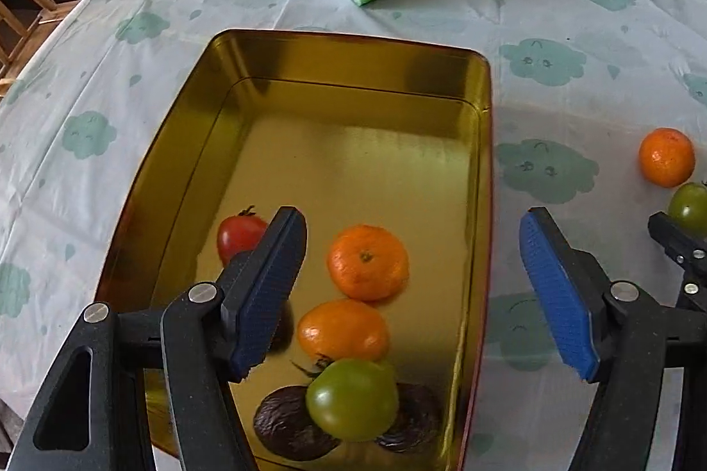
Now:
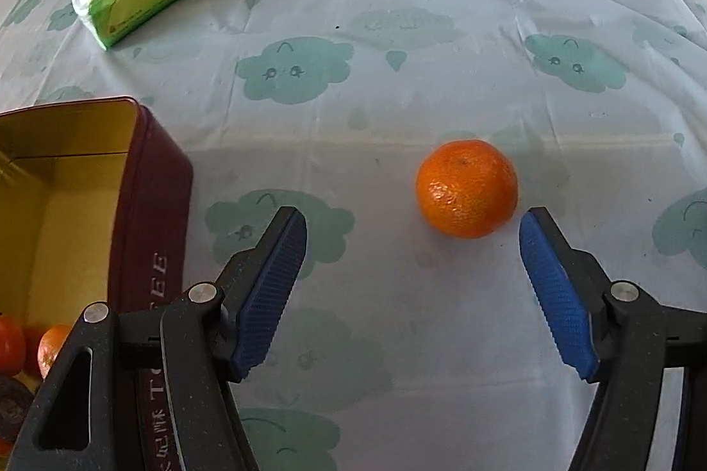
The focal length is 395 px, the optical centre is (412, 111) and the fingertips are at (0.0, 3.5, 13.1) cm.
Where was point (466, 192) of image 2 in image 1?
[676, 157]
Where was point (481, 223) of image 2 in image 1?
[679, 177]
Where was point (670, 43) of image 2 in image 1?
out of view
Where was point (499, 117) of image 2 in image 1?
[672, 122]
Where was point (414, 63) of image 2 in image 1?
[623, 76]
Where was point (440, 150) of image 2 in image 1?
[656, 131]
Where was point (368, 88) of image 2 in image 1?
[597, 85]
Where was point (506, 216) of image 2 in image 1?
[684, 180]
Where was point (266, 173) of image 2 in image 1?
[538, 128]
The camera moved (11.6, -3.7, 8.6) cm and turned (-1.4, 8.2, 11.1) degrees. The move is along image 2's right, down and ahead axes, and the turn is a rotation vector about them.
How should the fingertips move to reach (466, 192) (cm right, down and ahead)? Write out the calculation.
In image 1: (676, 157)
Lens distortion: too large to triangulate
Depth ≈ 14.1 cm
Right of the camera = (x - centre x) * depth / focal length = (466 - 412) * 14.1 / 395 = 1.9 cm
Down from the camera = (y - centre y) * depth / focal length = (192 - 111) * 14.1 / 395 = 2.9 cm
Offset = (right, down, depth) - fingertips = (1.9, 2.9, 14.1) - (0.0, 3.5, 13.1) = (1.9, -0.6, 1.0) cm
If I closed now, would that point be between the fingertips? maybe
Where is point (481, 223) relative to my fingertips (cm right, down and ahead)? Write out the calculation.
In image 1: (679, 177)
Lens distortion: too large to triangulate
Depth ≈ 14.1 cm
Right of the camera ≈ 2.6 cm
Down from the camera ≈ 4.2 cm
Offset = (right, down, depth) - fingertips = (2.6, 4.2, 14.1) - (0.0, 3.5, 13.1) = (2.6, 0.7, 1.0) cm
If I closed now, would that point be between the fingertips? maybe
